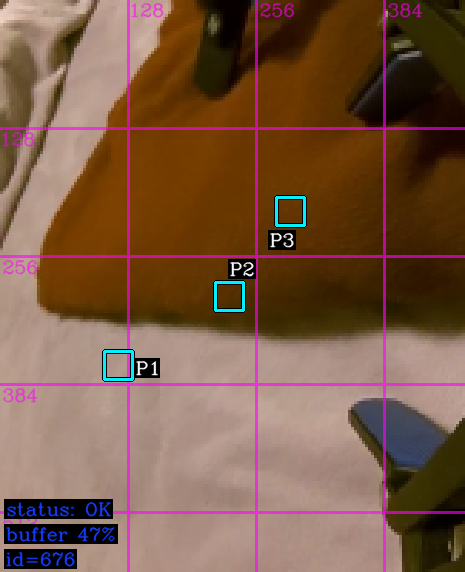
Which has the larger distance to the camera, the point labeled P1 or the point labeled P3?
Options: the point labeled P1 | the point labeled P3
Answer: the point labeled P1
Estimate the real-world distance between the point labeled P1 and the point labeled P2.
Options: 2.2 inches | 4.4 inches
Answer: 4.4 inches
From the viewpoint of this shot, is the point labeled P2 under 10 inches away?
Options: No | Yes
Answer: Yes
